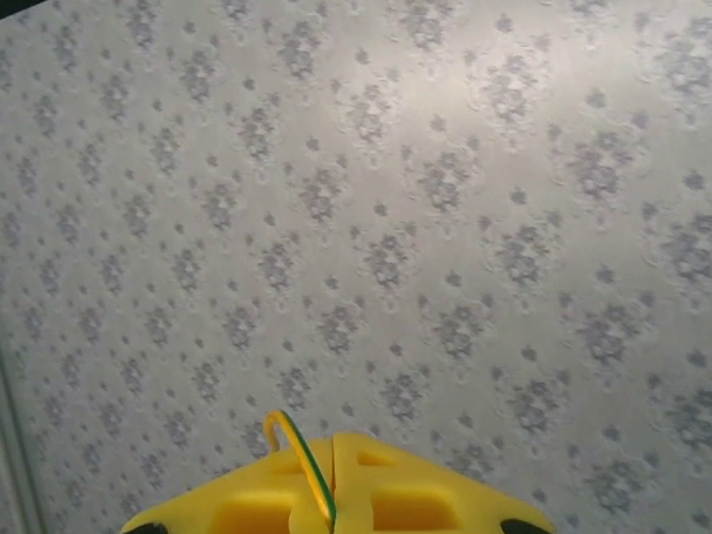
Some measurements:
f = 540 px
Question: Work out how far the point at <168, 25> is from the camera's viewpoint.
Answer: 51.8 cm

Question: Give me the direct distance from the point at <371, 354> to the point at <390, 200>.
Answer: 14.7 cm

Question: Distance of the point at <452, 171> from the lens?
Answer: 44.2 cm

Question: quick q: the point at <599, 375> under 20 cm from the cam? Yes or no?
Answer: No

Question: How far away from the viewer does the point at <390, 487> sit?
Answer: 7.2 cm

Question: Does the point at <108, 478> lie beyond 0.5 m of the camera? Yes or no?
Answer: Yes

